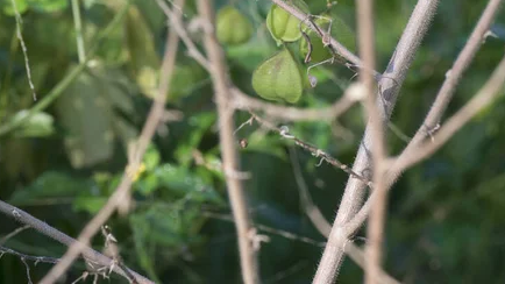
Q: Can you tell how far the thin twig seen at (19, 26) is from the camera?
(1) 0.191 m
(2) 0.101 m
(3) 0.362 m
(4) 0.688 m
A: 4
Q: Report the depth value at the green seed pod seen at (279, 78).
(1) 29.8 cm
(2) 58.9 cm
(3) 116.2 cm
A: 2
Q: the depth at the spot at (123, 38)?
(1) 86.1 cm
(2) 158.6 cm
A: 1
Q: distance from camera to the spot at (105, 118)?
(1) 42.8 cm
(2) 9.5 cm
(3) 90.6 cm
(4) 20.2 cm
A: 3
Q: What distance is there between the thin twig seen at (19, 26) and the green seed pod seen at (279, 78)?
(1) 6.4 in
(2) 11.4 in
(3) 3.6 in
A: 1
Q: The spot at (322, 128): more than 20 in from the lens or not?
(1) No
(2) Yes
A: 2
